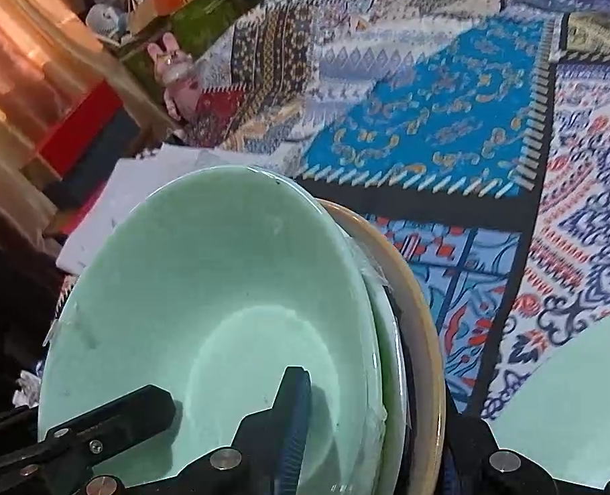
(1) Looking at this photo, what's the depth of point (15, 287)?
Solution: 1.157 m.
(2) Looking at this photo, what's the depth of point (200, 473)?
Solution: 0.071 m.
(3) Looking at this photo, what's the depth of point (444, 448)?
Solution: 0.079 m.
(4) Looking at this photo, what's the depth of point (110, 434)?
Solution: 0.126 m.
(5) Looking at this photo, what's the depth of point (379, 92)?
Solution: 0.332 m.
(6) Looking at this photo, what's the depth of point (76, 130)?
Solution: 0.841 m.
